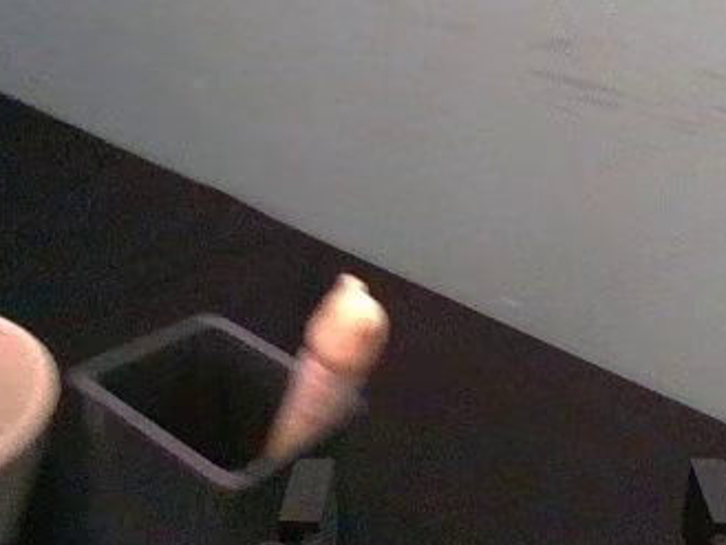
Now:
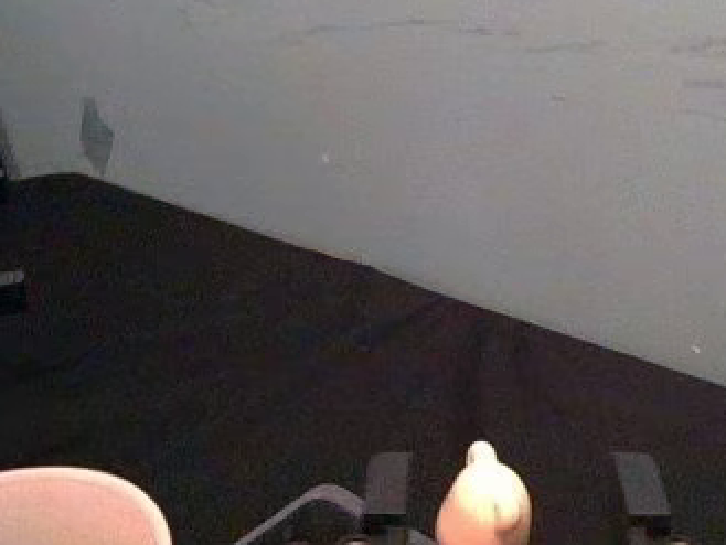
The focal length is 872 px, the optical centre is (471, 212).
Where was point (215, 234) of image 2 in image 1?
[73, 141]
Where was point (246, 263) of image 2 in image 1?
[103, 171]
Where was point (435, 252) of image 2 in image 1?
[291, 188]
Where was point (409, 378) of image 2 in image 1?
[254, 291]
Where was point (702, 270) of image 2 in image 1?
[523, 233]
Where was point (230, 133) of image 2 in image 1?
[105, 45]
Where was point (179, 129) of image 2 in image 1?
[50, 32]
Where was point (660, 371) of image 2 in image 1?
[475, 315]
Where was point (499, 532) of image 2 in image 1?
[357, 342]
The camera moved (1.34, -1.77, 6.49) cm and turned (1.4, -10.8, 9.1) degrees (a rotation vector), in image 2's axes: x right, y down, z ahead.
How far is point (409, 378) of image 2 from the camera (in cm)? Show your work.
Same point in image 1: (254, 291)
Lens distortion: small
Corrected for the turn = (254, 291) rotated by (-1.4, 10.8, -9.1) degrees = (438, 330)
Parallax in y = 330 - 378 = -48 px
Pixels from centre = 330 - 212 = 118 px
Depth = (focal length · move down - pixels from centre · move ahead) / parallax = (872 · (-1.77) - 118 · 6.49) / (-48) = (-1543.44 - 765.82) / (-48) = -2309.26 / (-48) = 48.1 cm
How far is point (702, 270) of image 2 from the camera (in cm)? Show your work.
Same point in image 1: (523, 233)
Lens distortion: small
Corrected for the turn = (523, 233) rotated by (-1.4, 10.8, -9.1) degrees = (696, 233)
Parallax in y = 233 - 270 = -37 px
Pixels from centre = 233 - 212 = 21 px
Depth = (focal length · move down - pixels from centre · move ahead) / parallax = (872 · (-1.77) - 21 · 6.49) / (-37) = (-1543.44 - 136.29) / (-37) = -1679.73 / (-37) = 45.4 cm
